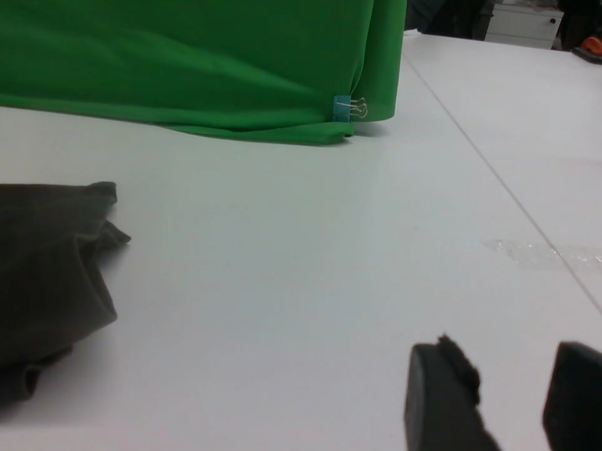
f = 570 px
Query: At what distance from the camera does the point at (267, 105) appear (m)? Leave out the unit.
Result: 0.672
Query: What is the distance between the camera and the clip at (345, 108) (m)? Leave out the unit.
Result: 0.673
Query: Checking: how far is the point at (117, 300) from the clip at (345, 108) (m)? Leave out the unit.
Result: 0.385
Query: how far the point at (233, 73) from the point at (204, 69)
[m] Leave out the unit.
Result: 0.032
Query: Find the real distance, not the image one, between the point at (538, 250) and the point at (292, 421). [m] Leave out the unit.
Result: 0.312
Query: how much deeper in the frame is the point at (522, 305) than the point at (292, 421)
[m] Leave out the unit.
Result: 0.126
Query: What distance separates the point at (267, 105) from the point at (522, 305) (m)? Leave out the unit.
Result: 0.372
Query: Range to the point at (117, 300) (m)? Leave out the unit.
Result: 0.389
